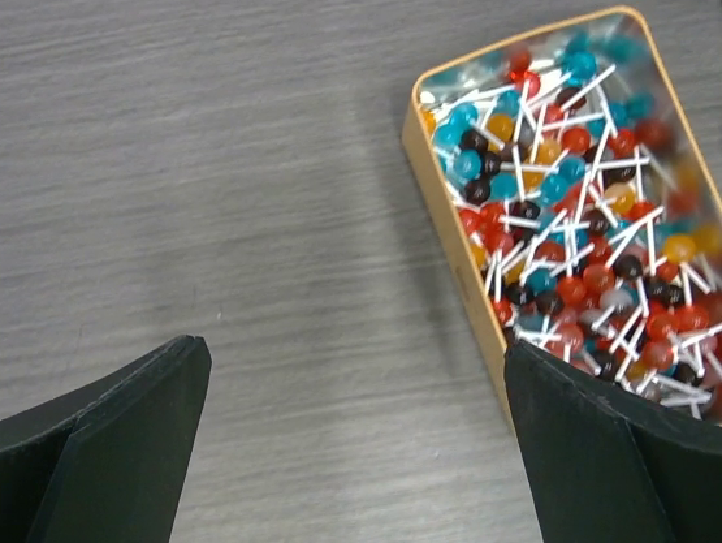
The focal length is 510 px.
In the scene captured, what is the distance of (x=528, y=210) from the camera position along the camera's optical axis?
0.841 ft

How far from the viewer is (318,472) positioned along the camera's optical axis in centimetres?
25.8

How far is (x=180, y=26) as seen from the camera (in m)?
0.28

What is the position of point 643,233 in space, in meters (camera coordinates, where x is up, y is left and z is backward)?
(0.019, -0.142, -0.254)

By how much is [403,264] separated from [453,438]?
0.09 meters

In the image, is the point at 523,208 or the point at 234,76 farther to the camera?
the point at 234,76

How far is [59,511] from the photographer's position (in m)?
0.08

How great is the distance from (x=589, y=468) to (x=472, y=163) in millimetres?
187

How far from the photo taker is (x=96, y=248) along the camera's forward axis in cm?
27.1

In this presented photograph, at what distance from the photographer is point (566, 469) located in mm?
104

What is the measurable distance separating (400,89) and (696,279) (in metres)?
0.18

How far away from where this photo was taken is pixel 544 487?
0.12m

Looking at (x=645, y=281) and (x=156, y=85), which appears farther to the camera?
(x=156, y=85)

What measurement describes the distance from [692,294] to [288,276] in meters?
0.20

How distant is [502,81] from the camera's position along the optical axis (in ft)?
0.86

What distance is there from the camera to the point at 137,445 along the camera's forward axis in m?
0.10

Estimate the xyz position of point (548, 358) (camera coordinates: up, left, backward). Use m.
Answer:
(-0.021, -0.045, -0.121)

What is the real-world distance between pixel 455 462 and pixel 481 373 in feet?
0.16

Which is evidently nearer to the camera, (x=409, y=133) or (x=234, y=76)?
(x=409, y=133)

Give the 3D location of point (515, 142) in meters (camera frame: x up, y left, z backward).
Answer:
(0.065, -0.078, -0.257)

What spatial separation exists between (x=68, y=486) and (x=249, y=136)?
22.6 cm
